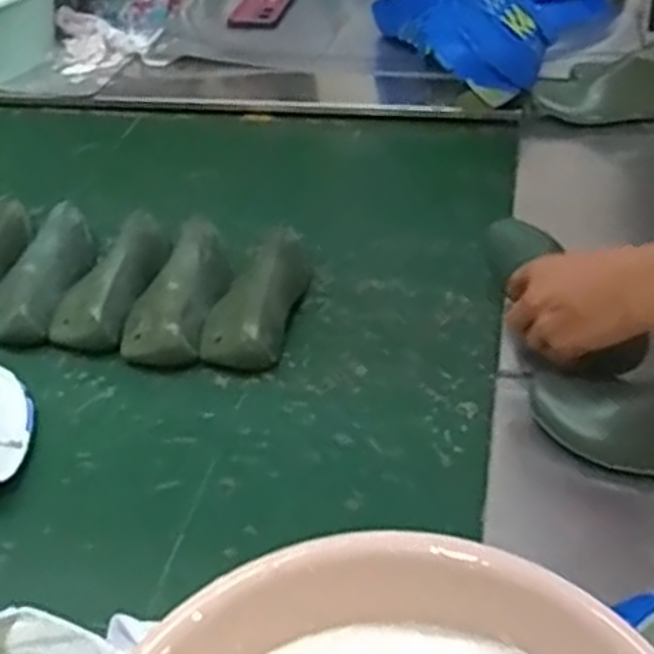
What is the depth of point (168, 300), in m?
0.889
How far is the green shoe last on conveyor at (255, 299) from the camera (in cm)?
90.6
